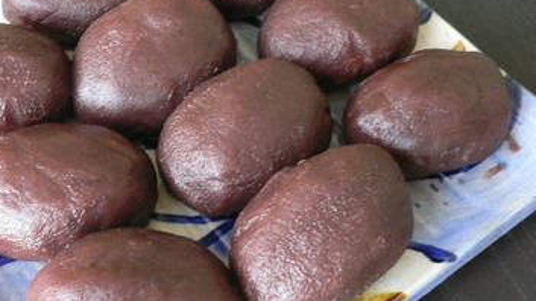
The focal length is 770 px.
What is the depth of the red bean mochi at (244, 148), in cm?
27.1
